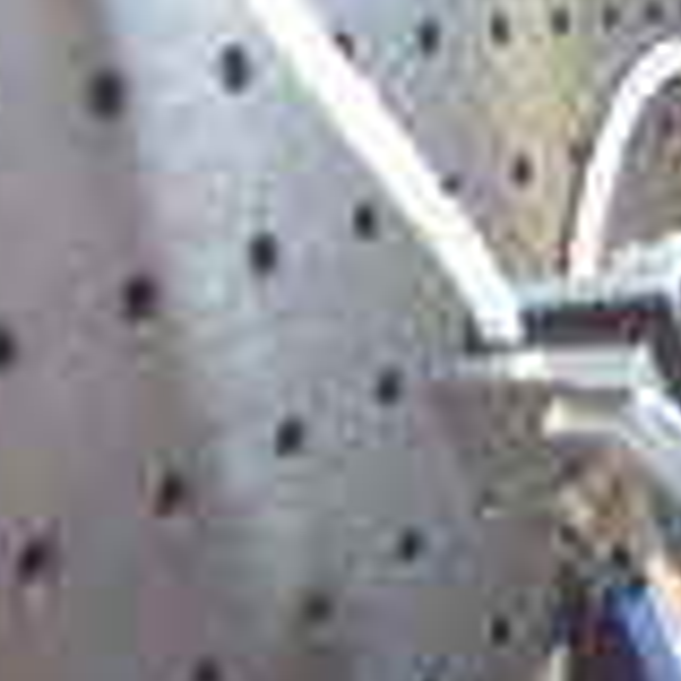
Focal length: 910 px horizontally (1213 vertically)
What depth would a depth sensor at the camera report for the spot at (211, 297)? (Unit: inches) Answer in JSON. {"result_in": 5.8}
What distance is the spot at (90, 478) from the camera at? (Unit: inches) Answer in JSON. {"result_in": 5.2}
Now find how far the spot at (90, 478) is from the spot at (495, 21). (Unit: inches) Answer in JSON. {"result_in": 4.8}
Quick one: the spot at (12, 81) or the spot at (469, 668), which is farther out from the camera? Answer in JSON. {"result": "spot at (469, 668)"}
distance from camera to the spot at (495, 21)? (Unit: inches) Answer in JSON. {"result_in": 7.9}
